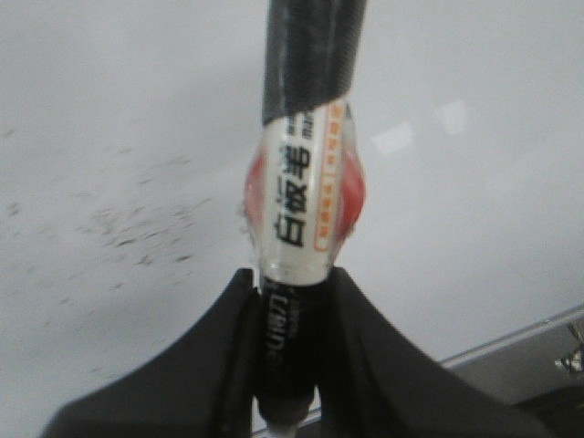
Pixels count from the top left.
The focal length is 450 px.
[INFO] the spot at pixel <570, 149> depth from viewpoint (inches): 10.5
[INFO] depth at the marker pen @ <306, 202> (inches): 3.5
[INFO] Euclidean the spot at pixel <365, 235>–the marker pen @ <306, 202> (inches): 7.3
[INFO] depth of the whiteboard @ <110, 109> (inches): 7.3
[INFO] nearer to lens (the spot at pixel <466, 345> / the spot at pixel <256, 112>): spot at pixel <256, 112>
